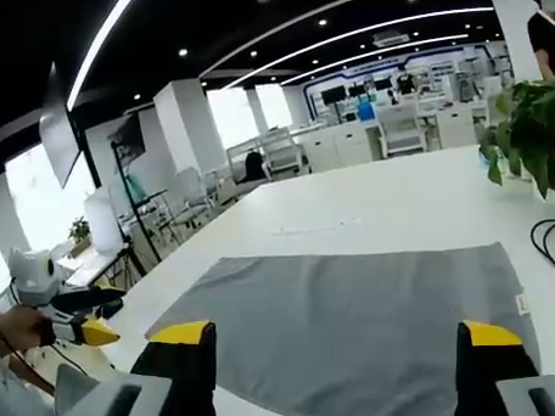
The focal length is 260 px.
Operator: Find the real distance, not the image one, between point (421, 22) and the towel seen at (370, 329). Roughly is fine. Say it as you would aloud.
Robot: six thousand four hundred forty millimetres
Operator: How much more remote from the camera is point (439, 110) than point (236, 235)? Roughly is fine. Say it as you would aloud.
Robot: one thousand three hundred millimetres
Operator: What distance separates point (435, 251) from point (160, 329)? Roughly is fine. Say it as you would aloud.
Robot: six hundred twenty-two millimetres
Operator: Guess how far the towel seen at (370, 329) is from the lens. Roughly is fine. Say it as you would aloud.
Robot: three hundred twenty-three millimetres
